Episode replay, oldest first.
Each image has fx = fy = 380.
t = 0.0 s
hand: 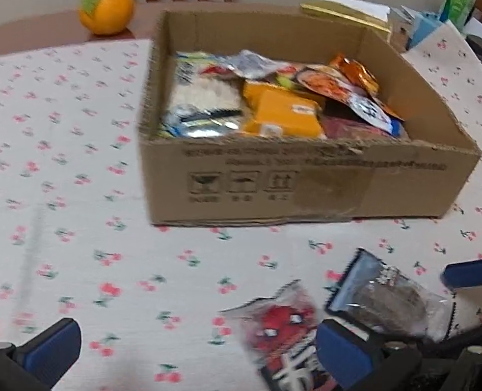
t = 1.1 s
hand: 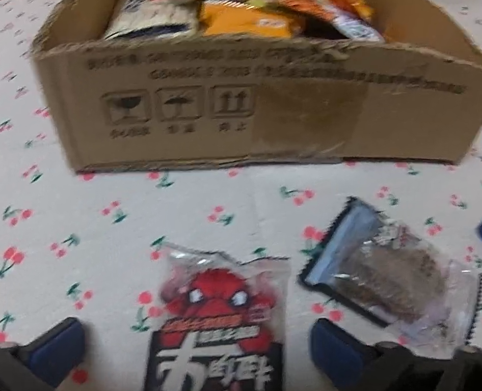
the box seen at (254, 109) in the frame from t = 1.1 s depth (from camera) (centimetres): 18
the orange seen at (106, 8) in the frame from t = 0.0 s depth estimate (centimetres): 45
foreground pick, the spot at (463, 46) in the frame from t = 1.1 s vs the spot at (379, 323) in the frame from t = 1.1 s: spot at (379, 323) in the frame from t = 1.1 s
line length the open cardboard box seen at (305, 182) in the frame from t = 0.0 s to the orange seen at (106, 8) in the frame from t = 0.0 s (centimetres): 39
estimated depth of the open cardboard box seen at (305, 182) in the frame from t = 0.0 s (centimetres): 25
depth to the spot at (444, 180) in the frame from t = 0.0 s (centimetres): 27
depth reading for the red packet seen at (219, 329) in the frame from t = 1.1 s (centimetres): 14
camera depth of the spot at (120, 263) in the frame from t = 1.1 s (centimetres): 17
